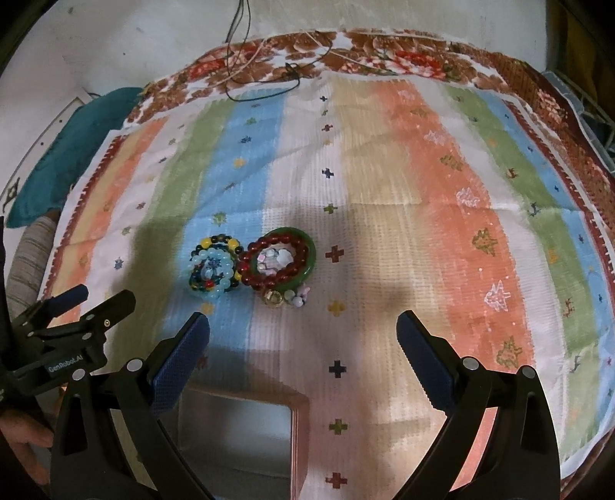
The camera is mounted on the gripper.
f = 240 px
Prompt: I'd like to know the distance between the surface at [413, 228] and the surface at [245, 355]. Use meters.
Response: 0.225 m

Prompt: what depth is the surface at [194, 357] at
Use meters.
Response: 0.090 m

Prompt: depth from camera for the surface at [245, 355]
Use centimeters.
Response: 21.1 cm

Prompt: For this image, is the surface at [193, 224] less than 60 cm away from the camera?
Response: yes

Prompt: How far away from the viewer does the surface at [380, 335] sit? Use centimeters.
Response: 20.1 cm

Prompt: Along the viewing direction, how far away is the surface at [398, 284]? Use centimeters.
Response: 22.2 cm

